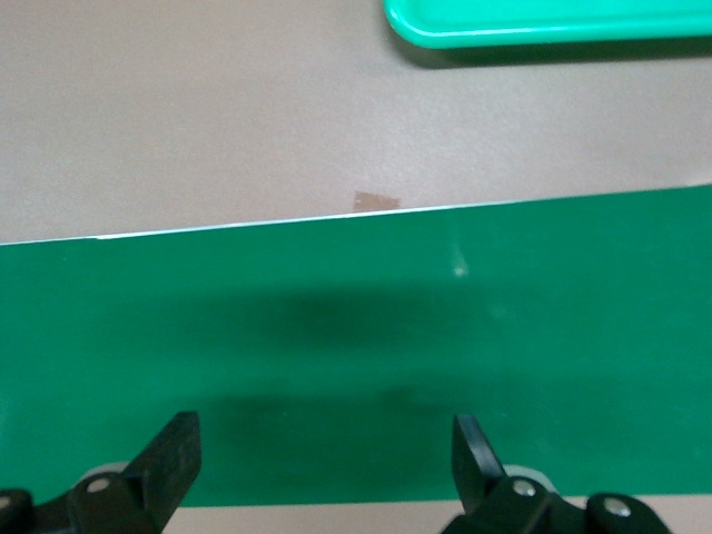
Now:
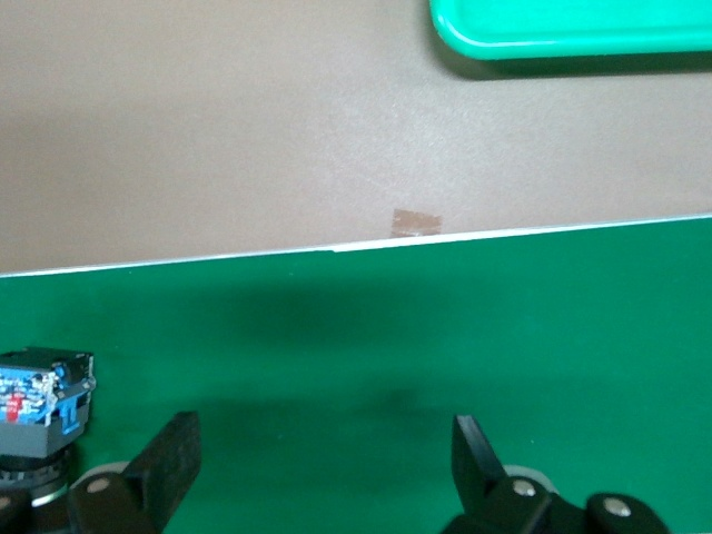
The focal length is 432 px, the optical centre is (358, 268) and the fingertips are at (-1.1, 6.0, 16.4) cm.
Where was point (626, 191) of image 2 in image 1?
[578, 174]
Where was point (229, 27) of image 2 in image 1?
[204, 22]
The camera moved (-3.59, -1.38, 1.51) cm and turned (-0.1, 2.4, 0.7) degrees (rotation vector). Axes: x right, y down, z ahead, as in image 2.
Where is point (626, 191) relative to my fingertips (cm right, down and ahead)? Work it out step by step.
Match in image 1: (578, 174)
Lens distortion: small
With the camera's turn undone = (578, 174) rotated by (0.1, -2.4, -0.7) degrees = (555, 173)
Shift in x = 555 - 626 = -71 px
Pixels from centre = 555 - 358 = 197 px
Depth = (focal length * move right - pixels from centre * move ahead) / shift = (432 * (-3.59) - 197 * 1.51) / (-71) = (-1550.88 - 297.47) / (-71) = -1848.35 / (-71) = 26.0 cm
Right of the camera: about 16.3 cm
Down from the camera: about -4.7 cm
Offset = (right, down, depth) - fingertips = (16.3, -4.7, 26.0) - (-1.1, 6.0, 16.4) = (17.4, -10.7, 9.6) cm
Between the fingers? no
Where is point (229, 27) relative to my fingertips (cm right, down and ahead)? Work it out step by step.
Match in image 1: (204, 22)
Lens distortion: small
With the camera's turn undone = (204, 22) rotated by (0.1, -2.4, -0.7) degrees = (180, 19)
Shift in x = 180 - 229 = -49 px
Pixels from centre = 180 - 358 = -178 px
Depth = (focal length * move right - pixels from centre * move ahead) / shift = (432 * (-3.59) - (-178) * 1.51) / (-49) = (-1550.88 - (-268.78)) / (-49) = -1282.1 / (-49) = 26.2 cm
Right of the camera: about -7.9 cm
Down from the camera: about -14.9 cm
Offset = (right, down, depth) - fingertips = (-7.9, -14.9, 26.2) - (-1.1, 6.0, 16.4) = (-6.8, -20.9, 9.8) cm
Between the fingers? no
